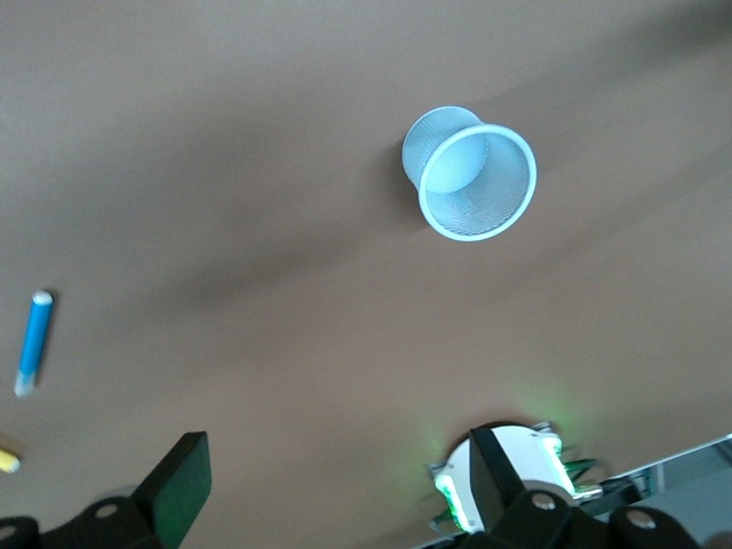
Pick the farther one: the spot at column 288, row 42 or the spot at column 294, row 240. The spot at column 294, row 240
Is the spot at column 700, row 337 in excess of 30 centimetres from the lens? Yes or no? Yes
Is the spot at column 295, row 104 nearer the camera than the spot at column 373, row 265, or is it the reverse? The spot at column 295, row 104
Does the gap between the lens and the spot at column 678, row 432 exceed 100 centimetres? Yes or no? No
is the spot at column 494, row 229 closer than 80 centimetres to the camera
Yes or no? Yes
